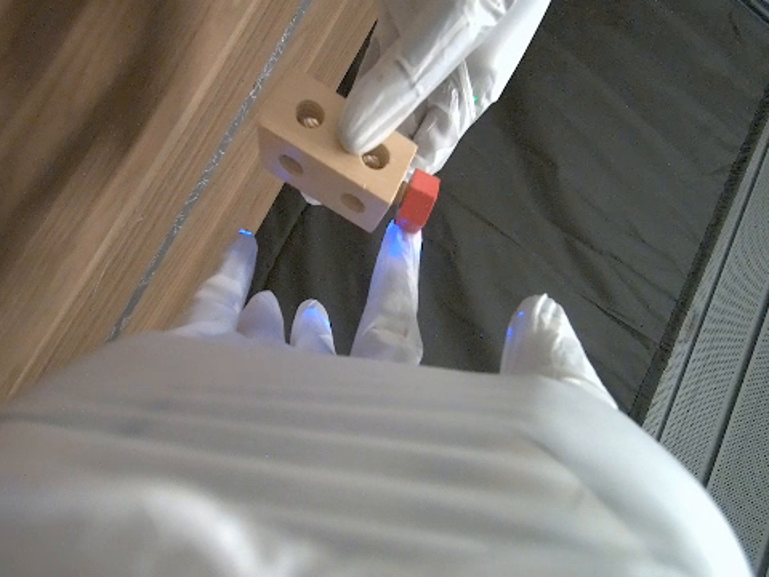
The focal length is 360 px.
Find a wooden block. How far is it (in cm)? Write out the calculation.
Position in the image: (335, 161)
Edge pixels: (264, 103), (396, 196)
Span in the image = √((396 − 264)² + (196 − 103)²) = 161 px
Real span ≈ 5.9 cm
Depth = focal length × real span ÷ span in the image = 360 × 5.9 ÷ 161 = 13.2 cm
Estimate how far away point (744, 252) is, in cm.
142.6
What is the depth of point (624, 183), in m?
0.74
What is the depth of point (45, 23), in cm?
16.6
